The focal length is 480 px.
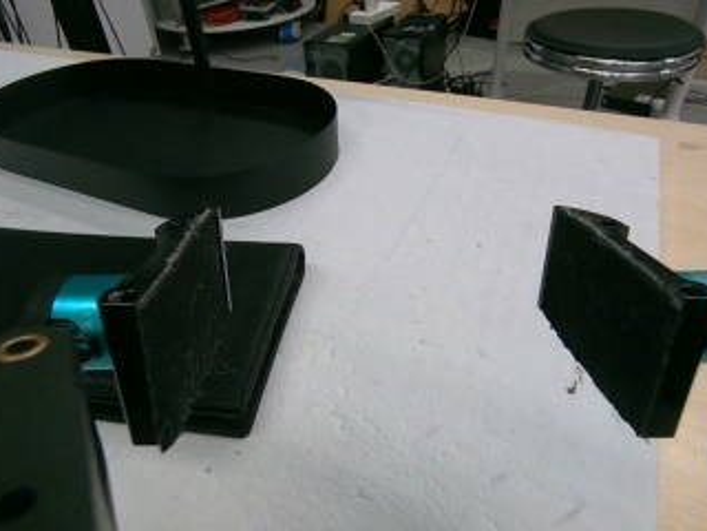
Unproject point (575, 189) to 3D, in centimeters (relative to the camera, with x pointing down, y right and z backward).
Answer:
(-4.5, 13.1, -28.4)

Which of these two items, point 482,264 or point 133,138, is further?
point 133,138

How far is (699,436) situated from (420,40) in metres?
1.657

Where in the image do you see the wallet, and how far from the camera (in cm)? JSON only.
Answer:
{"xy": [1, 299], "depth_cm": 21.2}

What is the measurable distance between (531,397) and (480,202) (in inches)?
5.20

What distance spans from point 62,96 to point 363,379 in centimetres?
40.9

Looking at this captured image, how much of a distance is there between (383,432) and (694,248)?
0.643 feet

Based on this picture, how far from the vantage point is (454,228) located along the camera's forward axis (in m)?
0.260

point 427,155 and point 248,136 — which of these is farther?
point 248,136

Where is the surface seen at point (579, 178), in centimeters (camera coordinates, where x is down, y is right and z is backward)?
(-5.3, 13.8, -29.3)

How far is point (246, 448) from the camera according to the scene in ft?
0.549

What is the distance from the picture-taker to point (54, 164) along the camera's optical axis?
0.301 metres

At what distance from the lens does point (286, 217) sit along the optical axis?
275 mm

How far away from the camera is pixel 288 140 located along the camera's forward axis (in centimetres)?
35.1

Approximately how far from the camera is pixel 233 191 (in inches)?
10.50

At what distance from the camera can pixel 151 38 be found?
2.006m

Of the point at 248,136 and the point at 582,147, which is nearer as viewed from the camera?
the point at 582,147

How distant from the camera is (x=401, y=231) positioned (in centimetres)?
26.0
